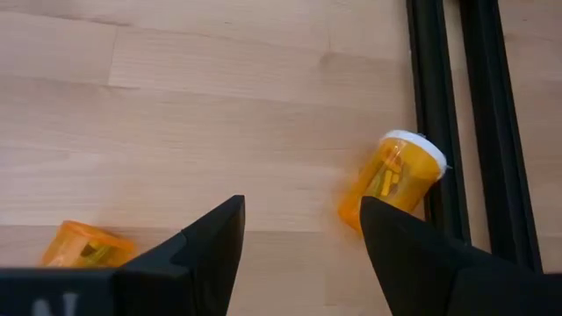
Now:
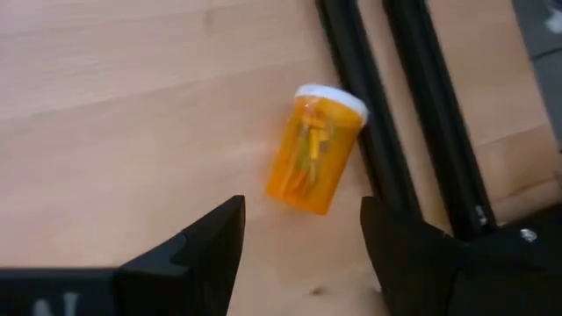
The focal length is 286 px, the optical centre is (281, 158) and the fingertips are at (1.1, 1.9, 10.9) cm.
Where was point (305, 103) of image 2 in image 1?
[393, 143]
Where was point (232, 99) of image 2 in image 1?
[326, 127]
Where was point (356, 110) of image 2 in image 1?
[436, 159]
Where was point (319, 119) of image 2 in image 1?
[396, 164]
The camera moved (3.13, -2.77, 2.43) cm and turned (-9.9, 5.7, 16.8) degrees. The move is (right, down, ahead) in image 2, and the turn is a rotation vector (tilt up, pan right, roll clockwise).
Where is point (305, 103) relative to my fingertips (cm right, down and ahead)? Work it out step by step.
In image 1: (393, 143)
Lens distortion: small
Without the rotation = (393, 143) rotated by (9.9, -5.7, -16.8) degrees = (349, 66)
Disparity in x = 349 - 305 = 44 px
Pixels from centre = 349 - 281 = 68 px
Depth = (focal length * move right - pixels from centre * move ahead) / disparity = (286 * 3.13 - 68 * 2.43) / 44 = (895.18 - 165.24) / 44 = 729.94 / 44 = 16.6 cm
Right of the camera = (x - centre x) * depth / focal length = (305 - 281) * 16.6 / 286 = 1.4 cm
Down from the camera = (y - centre y) * depth / focal length = (103 - 158) * 16.6 / 286 = -3.2 cm
Offset = (right, down, depth) - fingertips = (1.4, -3.2, 16.6) - (1.1, 1.9, 10.9) = (0.3, -5.1, 5.7) cm
Between the fingers? no
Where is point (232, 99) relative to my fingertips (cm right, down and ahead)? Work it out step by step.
In image 1: (326, 127)
Lens distortion: small
Without the rotation = (326, 127) rotated by (9.9, -5.7, -16.8) degrees = (280, 69)
Disparity in x = 280 - 232 = 48 px
Pixels from centre = 280 - 281 = -1 px
Depth = (focal length * move right - pixels from centre * move ahead) / disparity = (286 * 3.13 - (-1) * 2.43) / 48 = (895.18 - (-2.43)) / 48 = 897.61 / 48 = 18.7 cm
Right of the camera = (x - centre x) * depth / focal length = (232 - 281) * 18.7 / 286 = -3.2 cm
Down from the camera = (y - centre y) * depth / focal length = (99 - 158) * 18.7 / 286 = -3.9 cm
Offset = (right, down, depth) - fingertips = (-3.2, -3.9, 18.7) - (1.1, 1.9, 10.9) = (-4.3, -5.8, 7.8) cm
Between the fingers? no
